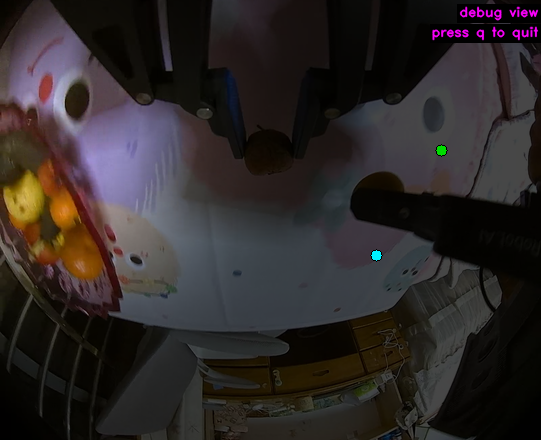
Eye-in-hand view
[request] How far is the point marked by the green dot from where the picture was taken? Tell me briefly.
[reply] 17.6 cm, roughly.
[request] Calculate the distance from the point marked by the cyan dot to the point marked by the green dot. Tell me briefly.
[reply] That's roughly 16.2 cm.
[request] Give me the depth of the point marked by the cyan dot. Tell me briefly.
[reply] Somewhere near 24.8 cm.
